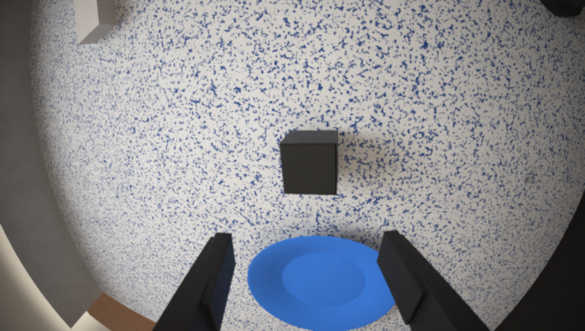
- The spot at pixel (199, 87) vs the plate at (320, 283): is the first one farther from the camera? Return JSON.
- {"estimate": false}
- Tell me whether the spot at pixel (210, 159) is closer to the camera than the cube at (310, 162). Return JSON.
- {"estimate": false}
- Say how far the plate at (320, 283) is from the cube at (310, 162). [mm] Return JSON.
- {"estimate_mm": 181}
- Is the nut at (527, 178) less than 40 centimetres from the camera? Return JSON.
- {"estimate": true}
